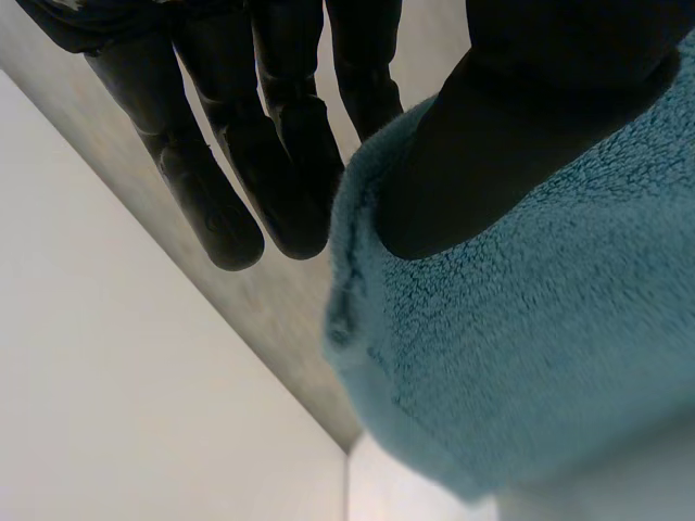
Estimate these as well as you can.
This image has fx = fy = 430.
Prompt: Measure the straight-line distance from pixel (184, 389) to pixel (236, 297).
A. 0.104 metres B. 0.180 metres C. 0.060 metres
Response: B. 0.180 metres

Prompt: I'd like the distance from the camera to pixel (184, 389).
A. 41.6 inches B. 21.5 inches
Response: B. 21.5 inches

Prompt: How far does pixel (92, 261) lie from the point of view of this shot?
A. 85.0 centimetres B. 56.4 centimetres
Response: B. 56.4 centimetres

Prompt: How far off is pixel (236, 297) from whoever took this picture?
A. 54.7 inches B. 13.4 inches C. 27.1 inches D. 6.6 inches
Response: C. 27.1 inches

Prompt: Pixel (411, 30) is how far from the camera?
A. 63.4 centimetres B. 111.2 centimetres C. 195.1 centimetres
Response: A. 63.4 centimetres

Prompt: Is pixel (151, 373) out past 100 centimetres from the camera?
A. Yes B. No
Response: B. No

